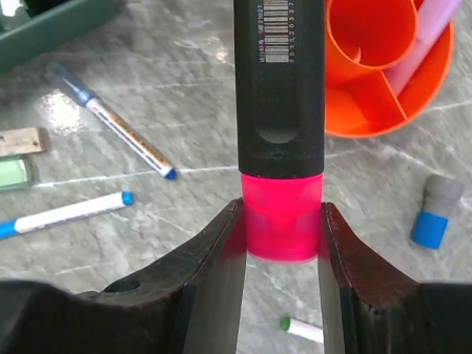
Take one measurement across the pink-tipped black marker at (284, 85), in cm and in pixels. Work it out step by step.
True size ≈ 2.4 cm
Opposite edges: (237, 86), (324, 85)
Size in the image = √((324 - 237)² + (86 - 85)²) = 87 px
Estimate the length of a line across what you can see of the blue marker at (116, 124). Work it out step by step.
True size ≈ 13.6 cm
Opposite edges: (47, 66), (177, 175)
Size in the image = √((177 - 47)² + (175 - 66)²) = 170 px
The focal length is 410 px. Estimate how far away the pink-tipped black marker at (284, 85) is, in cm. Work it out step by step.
Distance from the camera = focal length · true size / size in the image = 410 · 2.4 / 87 = 11.3 cm
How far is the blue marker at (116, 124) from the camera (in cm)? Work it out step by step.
Distance from the camera = focal length · true size / size in the image = 410 · 13.6 / 170 = 32.8 cm
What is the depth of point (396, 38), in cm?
28.8
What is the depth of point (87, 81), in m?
0.35
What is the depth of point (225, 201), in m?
0.37
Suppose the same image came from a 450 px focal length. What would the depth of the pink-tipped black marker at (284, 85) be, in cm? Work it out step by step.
Distance from the camera = focal length · true size / size in the image = 450 · 2.4 / 87 = 12.4 cm
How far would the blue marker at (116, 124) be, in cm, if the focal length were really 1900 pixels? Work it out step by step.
Distance from the camera = focal length · true size / size in the image = 1900 · 13.6 / 170 = 152.0 cm
